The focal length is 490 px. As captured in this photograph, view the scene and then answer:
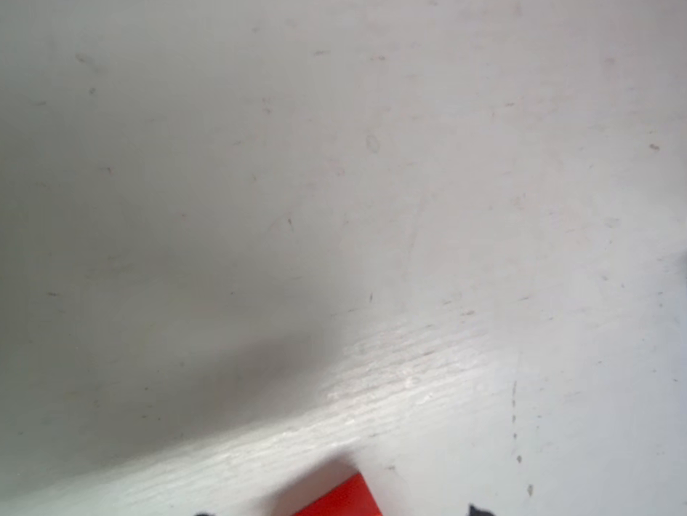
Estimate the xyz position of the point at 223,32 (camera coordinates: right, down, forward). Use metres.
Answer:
(-0.029, -0.051, 0.118)

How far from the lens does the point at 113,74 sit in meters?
0.114

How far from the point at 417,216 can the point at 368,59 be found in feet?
0.134

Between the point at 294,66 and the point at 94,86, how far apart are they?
47 mm

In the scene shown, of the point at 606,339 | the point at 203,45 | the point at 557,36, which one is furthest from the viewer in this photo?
the point at 606,339

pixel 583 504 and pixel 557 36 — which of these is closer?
pixel 557 36

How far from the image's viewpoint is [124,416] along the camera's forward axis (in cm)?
12.6

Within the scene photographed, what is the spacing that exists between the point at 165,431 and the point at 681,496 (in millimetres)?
181

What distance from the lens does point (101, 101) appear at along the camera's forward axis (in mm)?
114

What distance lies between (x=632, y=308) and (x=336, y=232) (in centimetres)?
10.2

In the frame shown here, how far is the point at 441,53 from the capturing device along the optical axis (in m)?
0.130

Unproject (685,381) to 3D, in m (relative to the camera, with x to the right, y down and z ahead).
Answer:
(0.119, 0.040, 0.168)

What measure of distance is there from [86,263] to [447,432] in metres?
0.110

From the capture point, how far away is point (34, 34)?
109 millimetres

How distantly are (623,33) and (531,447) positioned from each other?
0.121 meters

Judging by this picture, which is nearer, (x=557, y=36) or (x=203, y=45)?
(x=203, y=45)

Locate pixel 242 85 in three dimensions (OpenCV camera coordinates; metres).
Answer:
(-0.025, -0.039, 0.120)

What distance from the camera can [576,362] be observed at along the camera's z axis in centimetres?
15.6

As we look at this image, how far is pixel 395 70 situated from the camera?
0.128 meters

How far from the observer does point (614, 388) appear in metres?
0.161

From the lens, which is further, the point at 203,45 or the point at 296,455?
the point at 296,455

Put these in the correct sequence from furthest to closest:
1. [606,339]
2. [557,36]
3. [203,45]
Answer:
[606,339]
[557,36]
[203,45]

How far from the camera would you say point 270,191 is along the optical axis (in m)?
0.126
